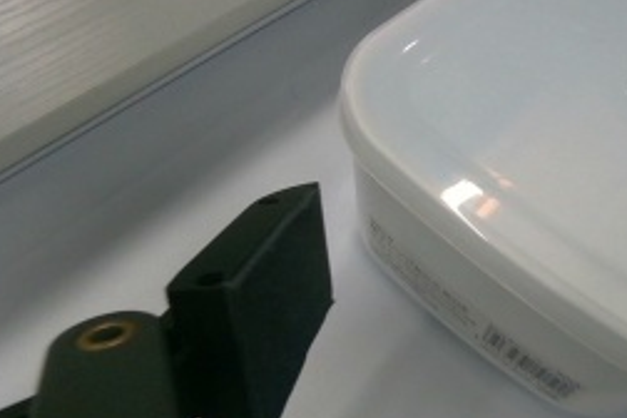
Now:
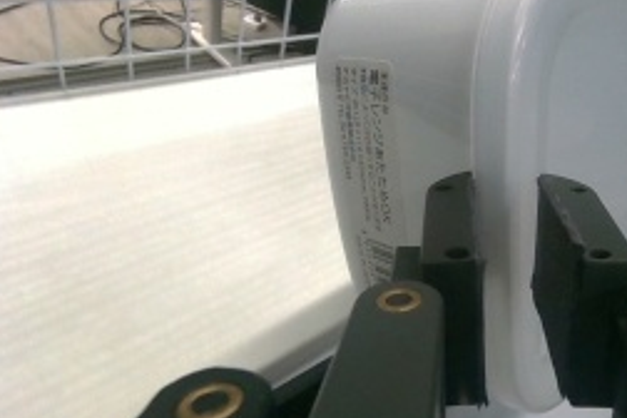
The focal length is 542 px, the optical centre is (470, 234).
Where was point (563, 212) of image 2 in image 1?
on the gripper
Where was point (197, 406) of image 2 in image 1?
on the gripper
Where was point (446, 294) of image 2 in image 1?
on the gripper
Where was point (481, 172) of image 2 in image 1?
moved
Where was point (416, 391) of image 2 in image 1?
on the gripper
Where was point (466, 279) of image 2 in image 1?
on the gripper
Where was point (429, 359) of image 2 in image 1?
on the gripper
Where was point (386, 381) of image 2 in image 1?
on the gripper
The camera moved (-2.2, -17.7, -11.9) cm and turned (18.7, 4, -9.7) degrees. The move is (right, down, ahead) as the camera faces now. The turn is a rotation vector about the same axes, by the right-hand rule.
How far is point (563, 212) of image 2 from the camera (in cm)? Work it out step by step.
In image 1: it moves with the camera, so can't triangulate
Depth: about 9.6 cm
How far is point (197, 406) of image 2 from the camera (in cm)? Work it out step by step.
In image 1: it moves with the camera, so can't triangulate
Depth: about 6.0 cm
